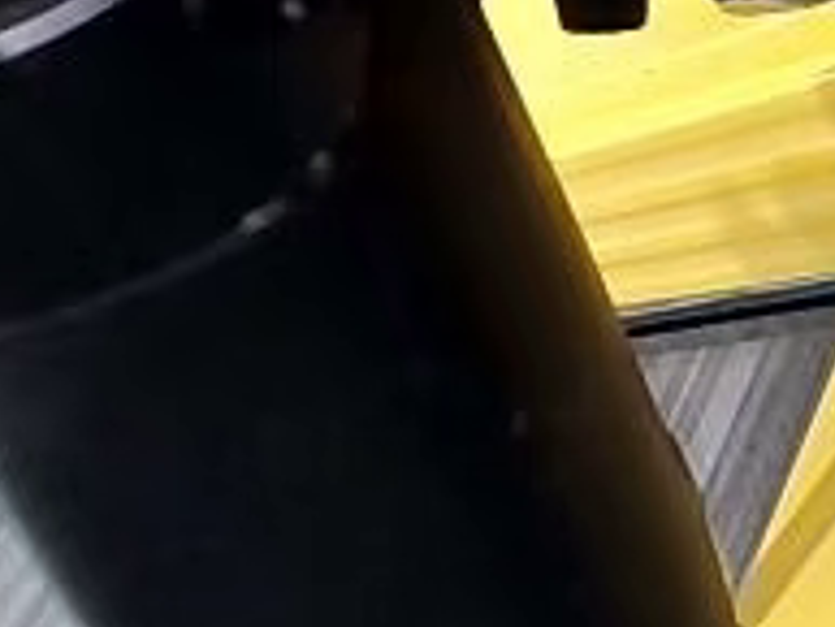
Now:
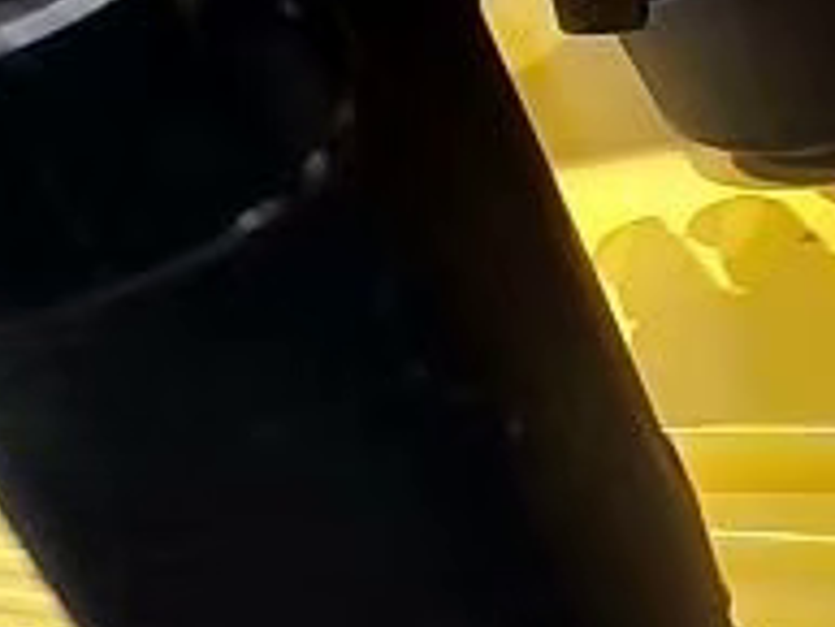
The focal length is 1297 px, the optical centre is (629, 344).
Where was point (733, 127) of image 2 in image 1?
out of view
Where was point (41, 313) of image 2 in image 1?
on the gripper
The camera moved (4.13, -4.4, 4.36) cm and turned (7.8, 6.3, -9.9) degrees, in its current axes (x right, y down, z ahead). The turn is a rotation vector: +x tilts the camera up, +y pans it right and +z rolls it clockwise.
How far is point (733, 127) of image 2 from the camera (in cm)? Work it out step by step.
Same point in image 1: out of view, so can't triangulate
Estimated depth ≈ 22.5 cm
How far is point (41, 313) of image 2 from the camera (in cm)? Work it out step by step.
Same point in image 1: it moves with the camera, so can't triangulate
Estimated depth ≈ 5.2 cm
